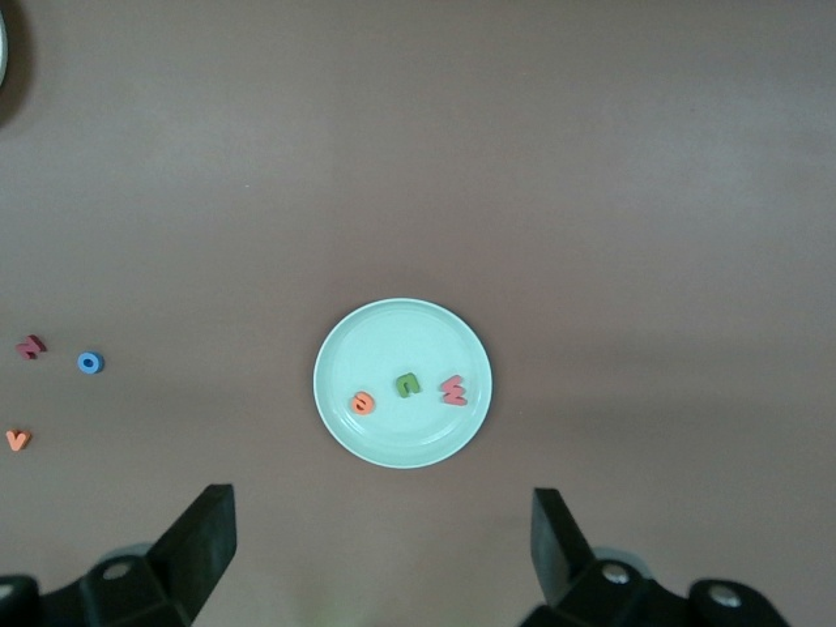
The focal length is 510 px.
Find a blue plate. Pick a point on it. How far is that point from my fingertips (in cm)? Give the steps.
Where the fingertips would meet: at (387, 499), depth ≈ 16.4 cm
Blue plate: at (389, 340), depth ≈ 57.3 cm
Forward = object depth - fingertip depth = 57.3 - 16.4 = 40.9 cm
Right of the fingertips ≈ -2.5 cm
Down from the fingertips ≈ -3.2 cm
Total distance = √(forward² + right² + down²) = √(40.9² + (-2.5)² + (-3.2)²) = 41.1 cm
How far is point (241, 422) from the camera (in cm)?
59.9
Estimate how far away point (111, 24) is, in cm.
51.8
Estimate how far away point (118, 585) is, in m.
0.10
